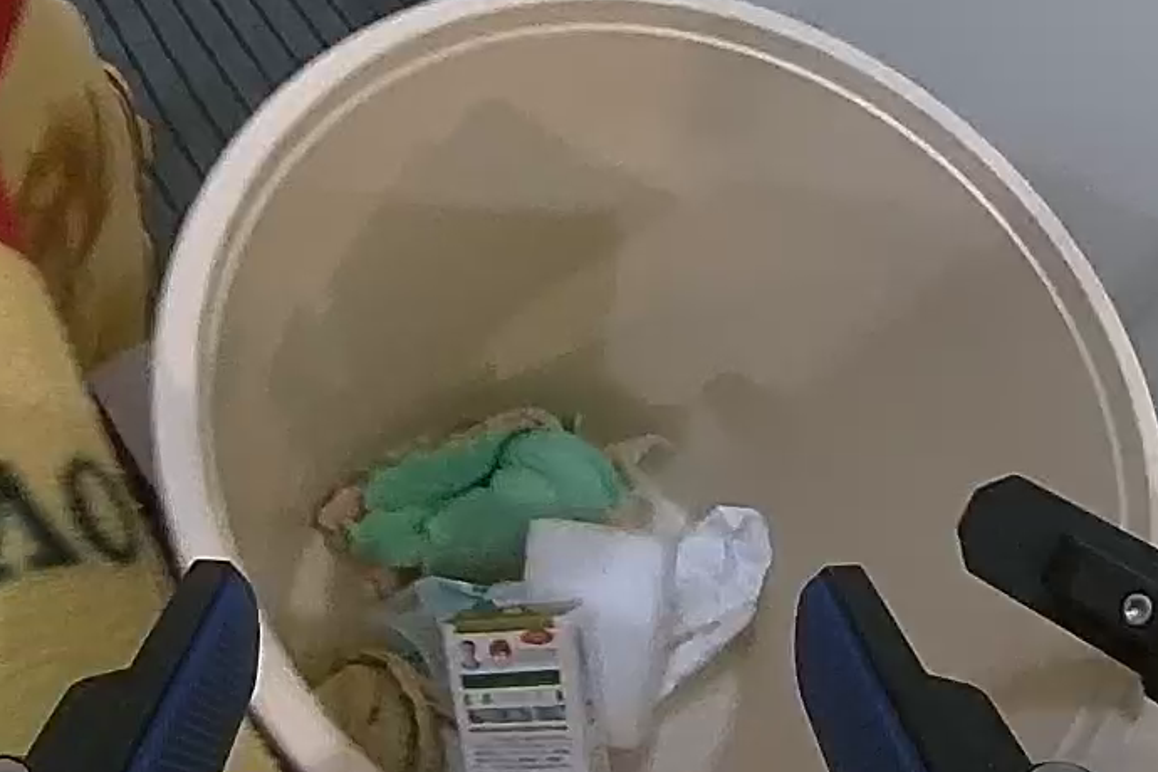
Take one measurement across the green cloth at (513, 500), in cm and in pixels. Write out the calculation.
True span: about 12.3 cm
Edge pixels: (349, 546), (618, 472)
Apparent span = sqrt((618 - 349)^2 + (546 - 472)^2) = 279 px
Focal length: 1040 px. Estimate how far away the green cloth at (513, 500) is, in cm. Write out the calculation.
Distance from the camera = focal length * true span / apparent span = 1040 * 12.3 / 279 = 45.8 cm
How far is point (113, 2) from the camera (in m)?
0.85
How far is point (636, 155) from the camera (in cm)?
34.0
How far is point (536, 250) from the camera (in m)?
0.37
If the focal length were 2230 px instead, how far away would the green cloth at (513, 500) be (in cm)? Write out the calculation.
Distance from the camera = focal length * true span / apparent span = 2230 * 12.3 / 279 = 98.3 cm
